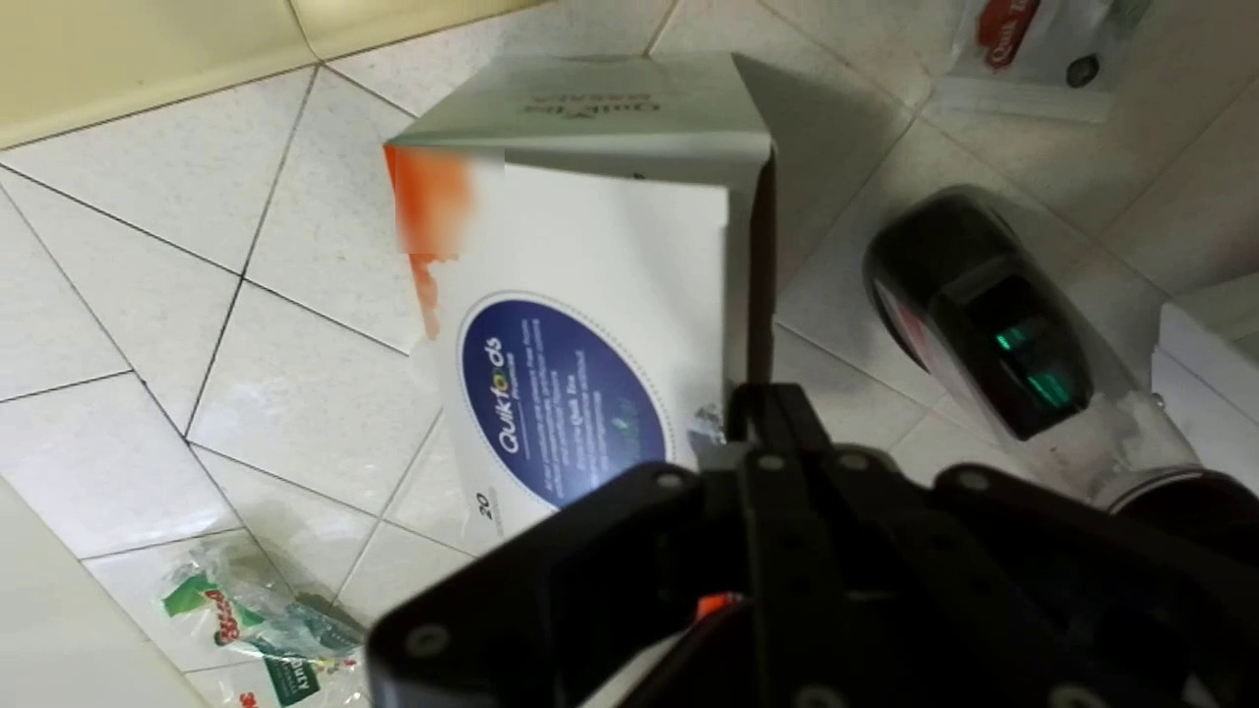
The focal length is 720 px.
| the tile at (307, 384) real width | 4 inches |
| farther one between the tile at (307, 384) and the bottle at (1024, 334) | the tile |
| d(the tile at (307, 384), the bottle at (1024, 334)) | 13 inches |
